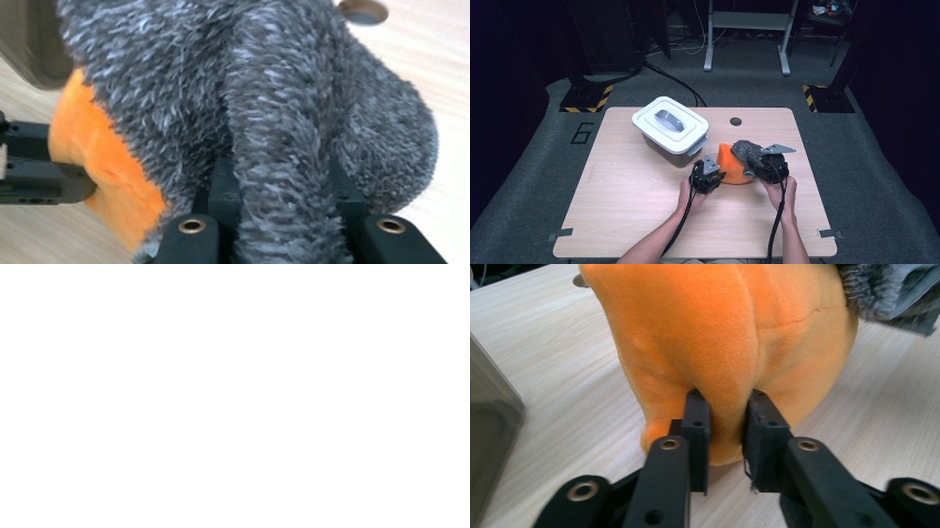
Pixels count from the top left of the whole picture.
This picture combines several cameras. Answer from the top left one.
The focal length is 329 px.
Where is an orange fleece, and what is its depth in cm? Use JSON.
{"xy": [106, 175], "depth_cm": 12.2}
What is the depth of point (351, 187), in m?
0.08
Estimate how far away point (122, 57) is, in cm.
8.4
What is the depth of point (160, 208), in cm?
11.6
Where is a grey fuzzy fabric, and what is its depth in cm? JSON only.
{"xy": [287, 122], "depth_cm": 7.8}
